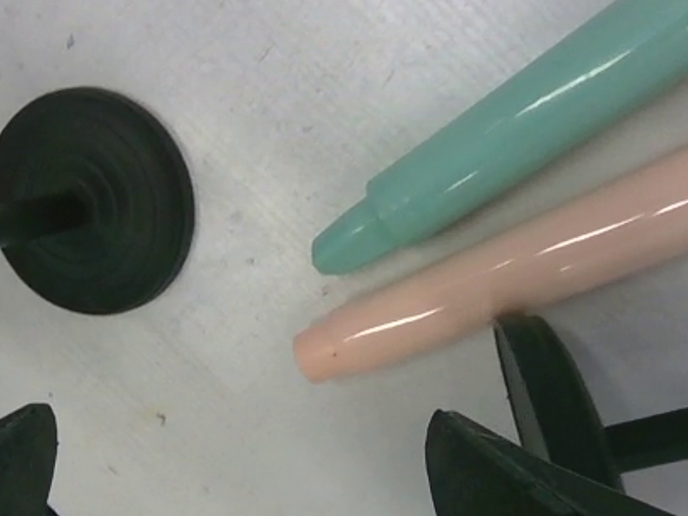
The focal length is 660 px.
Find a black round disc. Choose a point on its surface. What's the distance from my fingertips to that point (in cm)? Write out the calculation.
Where the fingertips would meet: at (239, 422), depth ~ 14.9 cm
Black round disc: at (86, 141), depth ~ 30.2 cm
Ahead = object depth - fingertip depth = 30.2 - 14.9 = 15.3 cm
Right of the fingertips ~ -7.4 cm
Down from the fingertips ~ -11.0 cm
Straight-line distance = sqrt(ahead**2 + right**2 + down**2) = sqrt(15.3**2 + (-7.4)**2 + (-11.0)**2) = 20.2 cm
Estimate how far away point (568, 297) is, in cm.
24.3
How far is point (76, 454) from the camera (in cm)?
38.0
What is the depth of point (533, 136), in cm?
22.7
